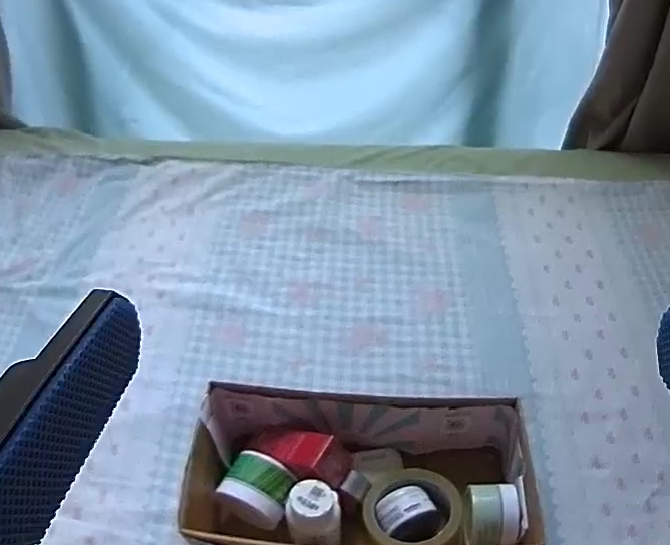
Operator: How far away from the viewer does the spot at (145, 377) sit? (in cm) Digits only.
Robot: 73.8
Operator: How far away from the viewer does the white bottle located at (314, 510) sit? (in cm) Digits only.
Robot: 51.6
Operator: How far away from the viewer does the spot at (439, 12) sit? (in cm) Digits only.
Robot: 109.2
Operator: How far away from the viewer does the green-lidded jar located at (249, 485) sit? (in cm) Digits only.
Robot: 57.1
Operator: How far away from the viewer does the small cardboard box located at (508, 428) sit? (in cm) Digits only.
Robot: 61.7
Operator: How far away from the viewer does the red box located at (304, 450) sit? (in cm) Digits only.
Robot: 58.8
